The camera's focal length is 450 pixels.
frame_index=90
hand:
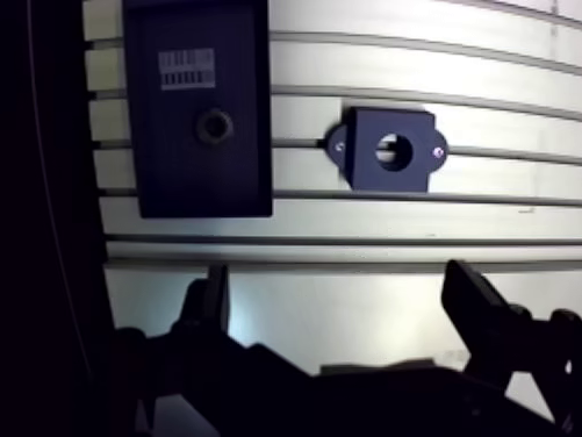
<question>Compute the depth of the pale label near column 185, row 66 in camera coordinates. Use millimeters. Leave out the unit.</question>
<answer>375</answer>
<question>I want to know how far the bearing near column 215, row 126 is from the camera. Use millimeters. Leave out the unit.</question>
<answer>395</answer>
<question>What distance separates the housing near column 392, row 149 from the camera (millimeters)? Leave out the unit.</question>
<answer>416</answer>
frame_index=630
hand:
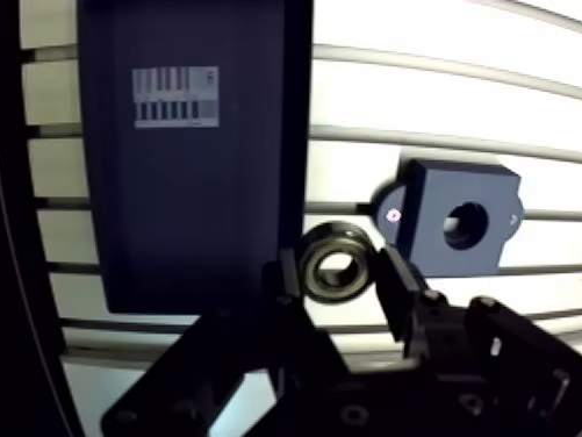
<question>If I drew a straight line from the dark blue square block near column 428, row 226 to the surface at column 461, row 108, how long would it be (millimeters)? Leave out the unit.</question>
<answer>81</answer>
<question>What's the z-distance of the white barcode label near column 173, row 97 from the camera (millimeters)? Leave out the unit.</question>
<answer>244</answer>
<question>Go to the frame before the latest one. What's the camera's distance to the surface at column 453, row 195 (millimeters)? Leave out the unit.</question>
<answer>443</answer>
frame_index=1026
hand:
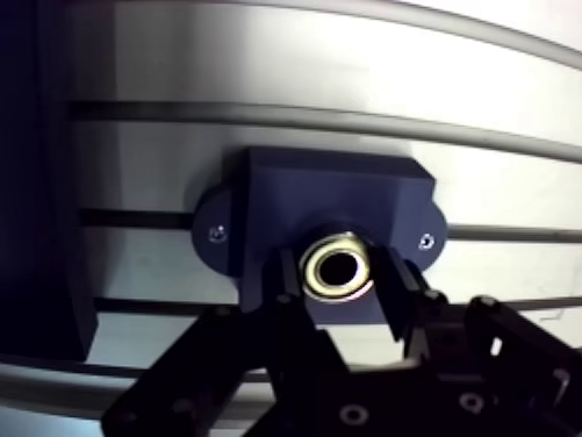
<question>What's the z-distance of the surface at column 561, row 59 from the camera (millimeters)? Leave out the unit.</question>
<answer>186</answer>
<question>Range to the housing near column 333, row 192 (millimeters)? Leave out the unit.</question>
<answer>169</answer>
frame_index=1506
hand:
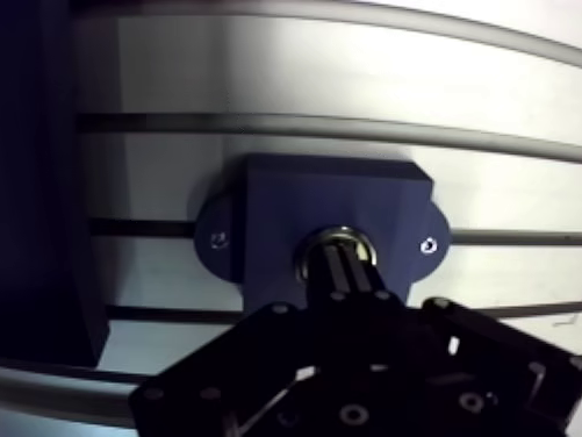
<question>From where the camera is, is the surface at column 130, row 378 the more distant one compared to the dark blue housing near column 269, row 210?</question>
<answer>yep</answer>
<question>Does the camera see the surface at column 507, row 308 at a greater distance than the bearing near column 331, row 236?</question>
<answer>yep</answer>
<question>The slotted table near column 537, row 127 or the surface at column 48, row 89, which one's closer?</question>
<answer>surface at column 48, row 89</answer>
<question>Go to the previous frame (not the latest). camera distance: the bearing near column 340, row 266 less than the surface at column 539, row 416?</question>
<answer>nope</answer>
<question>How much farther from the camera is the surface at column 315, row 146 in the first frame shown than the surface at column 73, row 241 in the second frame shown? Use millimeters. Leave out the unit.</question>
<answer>140</answer>
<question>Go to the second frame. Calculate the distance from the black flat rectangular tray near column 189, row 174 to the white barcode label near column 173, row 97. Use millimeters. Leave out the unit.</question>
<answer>49</answer>
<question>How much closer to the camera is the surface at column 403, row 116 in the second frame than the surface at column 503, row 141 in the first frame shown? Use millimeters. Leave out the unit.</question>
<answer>146</answer>
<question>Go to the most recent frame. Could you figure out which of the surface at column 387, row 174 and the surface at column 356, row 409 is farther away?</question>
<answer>surface at column 387, row 174</answer>
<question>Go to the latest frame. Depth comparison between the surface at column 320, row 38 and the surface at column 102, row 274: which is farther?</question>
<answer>surface at column 102, row 274</answer>
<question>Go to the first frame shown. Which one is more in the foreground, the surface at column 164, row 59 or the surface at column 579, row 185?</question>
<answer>surface at column 164, row 59</answer>
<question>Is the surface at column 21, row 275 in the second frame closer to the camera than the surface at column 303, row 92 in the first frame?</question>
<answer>yep</answer>
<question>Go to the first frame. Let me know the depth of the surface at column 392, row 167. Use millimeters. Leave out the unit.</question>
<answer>405</answer>
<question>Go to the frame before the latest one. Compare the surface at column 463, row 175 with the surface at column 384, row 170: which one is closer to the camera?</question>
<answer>surface at column 384, row 170</answer>
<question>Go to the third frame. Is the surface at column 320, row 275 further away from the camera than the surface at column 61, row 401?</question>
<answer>nope</answer>
